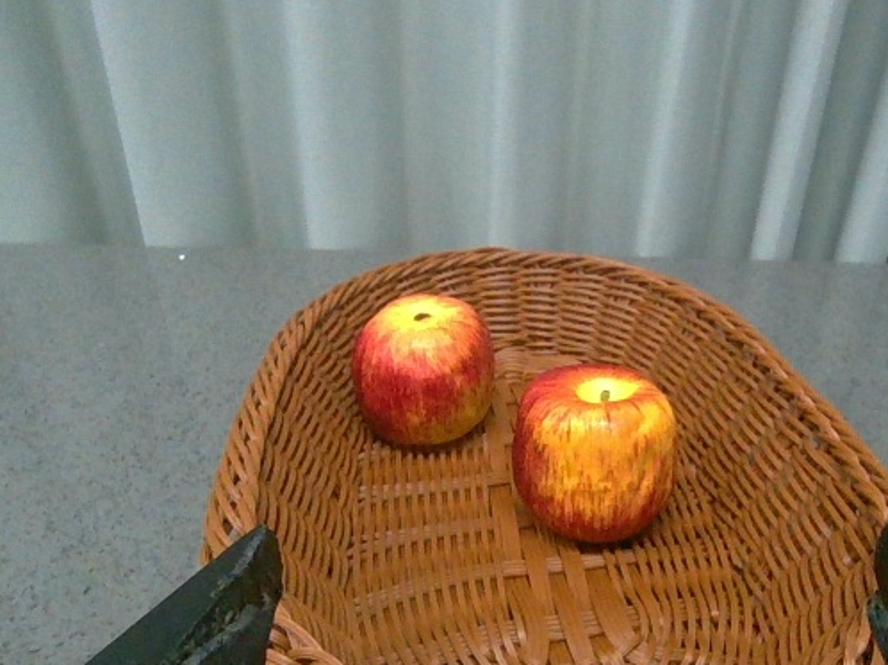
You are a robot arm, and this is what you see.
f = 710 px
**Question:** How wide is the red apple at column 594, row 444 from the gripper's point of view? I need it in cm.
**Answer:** Approximately 6.4 centimetres.

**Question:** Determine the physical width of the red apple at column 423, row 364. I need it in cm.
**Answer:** Approximately 6.7 centimetres.

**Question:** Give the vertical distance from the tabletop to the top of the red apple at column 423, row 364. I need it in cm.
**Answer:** Approximately 7.8 centimetres.

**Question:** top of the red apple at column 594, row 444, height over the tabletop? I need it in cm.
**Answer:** Approximately 7.3 centimetres.

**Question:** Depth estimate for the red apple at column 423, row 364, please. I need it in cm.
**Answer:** Approximately 32.6 centimetres.

